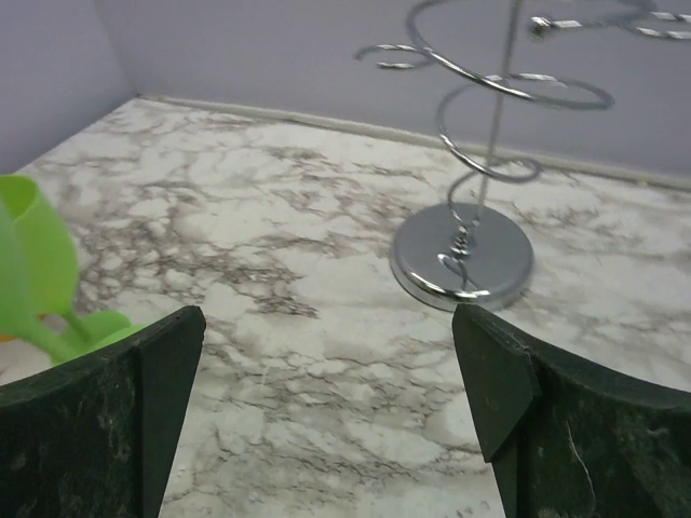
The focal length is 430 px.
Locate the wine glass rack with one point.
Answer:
(462, 259)

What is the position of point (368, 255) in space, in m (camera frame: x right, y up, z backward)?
(0.023, 0.006, -0.466)

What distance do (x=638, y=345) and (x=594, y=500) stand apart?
368 mm

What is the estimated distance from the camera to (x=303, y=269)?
0.458 m

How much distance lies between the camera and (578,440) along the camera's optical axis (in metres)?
0.073

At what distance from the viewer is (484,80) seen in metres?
0.241

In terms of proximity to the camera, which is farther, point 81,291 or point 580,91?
point 580,91

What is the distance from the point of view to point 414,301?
1.371ft

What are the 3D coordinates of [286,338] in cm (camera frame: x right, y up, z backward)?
(-5.7, -7.2, -39.8)

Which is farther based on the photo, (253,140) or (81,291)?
(253,140)

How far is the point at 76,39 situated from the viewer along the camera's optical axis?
70.4 centimetres

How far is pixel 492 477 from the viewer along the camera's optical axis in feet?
0.997

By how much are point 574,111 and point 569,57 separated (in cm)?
6.9

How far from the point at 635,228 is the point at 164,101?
77.3 centimetres

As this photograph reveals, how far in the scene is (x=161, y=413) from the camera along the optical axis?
4.46 inches

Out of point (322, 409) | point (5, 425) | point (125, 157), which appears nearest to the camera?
point (5, 425)

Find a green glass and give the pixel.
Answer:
[32,264]

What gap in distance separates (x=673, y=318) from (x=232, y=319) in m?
0.413

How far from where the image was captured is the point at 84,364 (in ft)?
0.302
